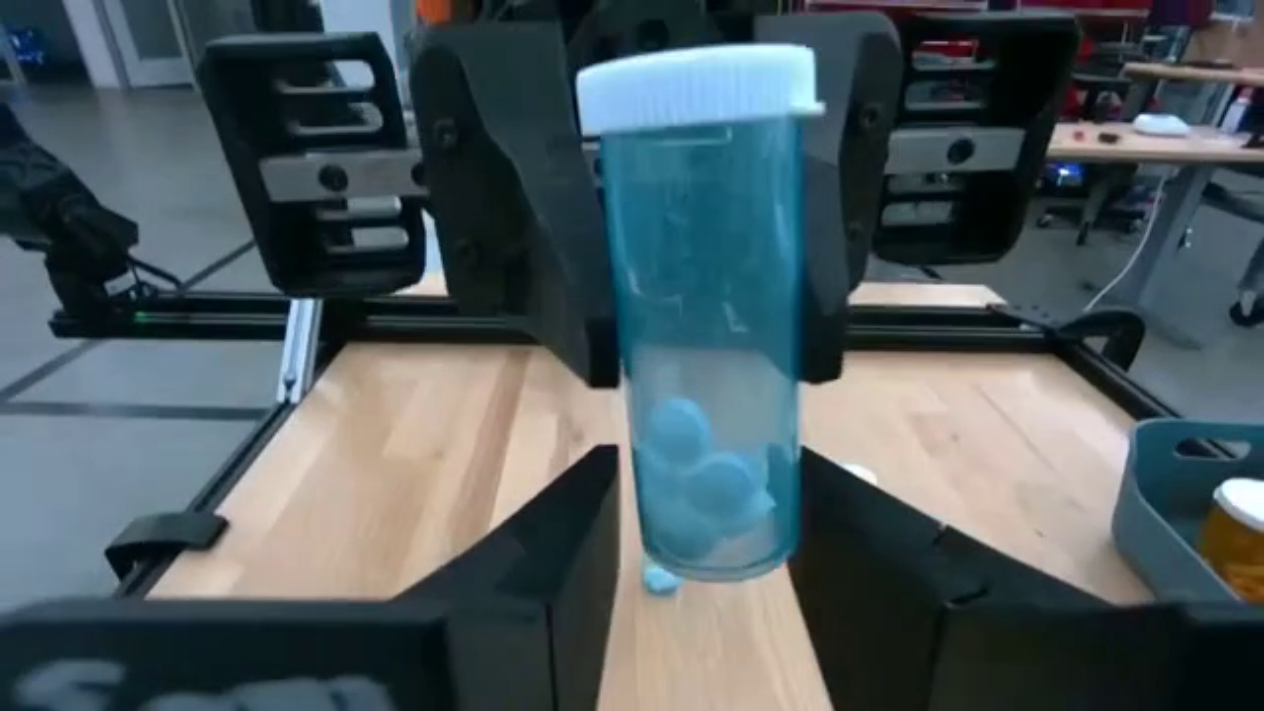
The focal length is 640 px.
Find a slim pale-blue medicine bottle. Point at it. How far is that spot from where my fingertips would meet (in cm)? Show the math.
Where the fingertips would meet: pixel (696, 468), depth ≈ 10.9 cm
Slim pale-blue medicine bottle: pixel (692, 111), depth ≈ 6.9 cm
Ahead = object depth − fingertip depth = 6.9 − 10.9 = -4.0 cm
Right of the fingertips ≈ -0.4 cm
Down from the fingertips ≈ -4.5 cm
Straight-line distance = √(ahead² + right² + down²) = √((-4.0)² + (-0.4)² + (-4.5)²) = 6.0 cm
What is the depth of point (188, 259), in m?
2.76
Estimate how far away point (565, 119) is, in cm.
11.3
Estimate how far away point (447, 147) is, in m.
0.12
